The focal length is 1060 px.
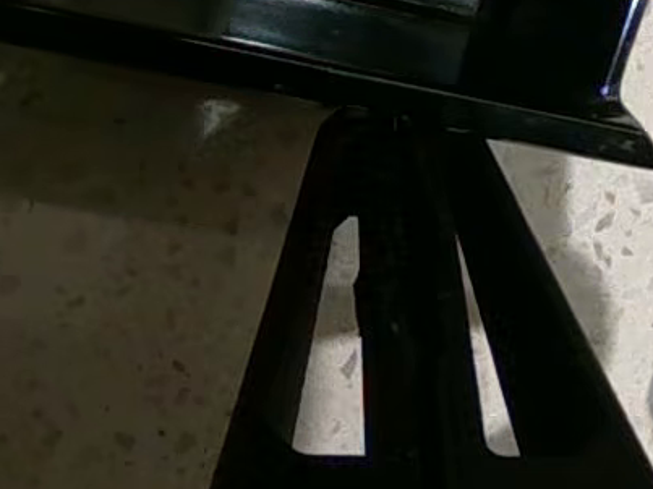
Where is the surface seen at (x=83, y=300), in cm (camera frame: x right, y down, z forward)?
(-4.0, 0.9, 17.2)

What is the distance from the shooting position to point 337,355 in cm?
17.9

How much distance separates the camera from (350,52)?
0.416 ft

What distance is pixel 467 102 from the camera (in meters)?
0.124

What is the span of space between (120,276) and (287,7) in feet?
0.191

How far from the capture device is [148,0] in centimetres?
12.5

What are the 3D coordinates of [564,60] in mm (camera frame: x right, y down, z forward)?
(31, -25, 139)

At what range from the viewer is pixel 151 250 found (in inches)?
6.72

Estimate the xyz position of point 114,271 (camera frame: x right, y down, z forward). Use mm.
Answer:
(-35, 4, 171)

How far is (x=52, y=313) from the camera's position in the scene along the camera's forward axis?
0.173m

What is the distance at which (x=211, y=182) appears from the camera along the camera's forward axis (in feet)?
0.549

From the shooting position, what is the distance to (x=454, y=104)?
124mm

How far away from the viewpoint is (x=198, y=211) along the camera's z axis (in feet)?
0.555
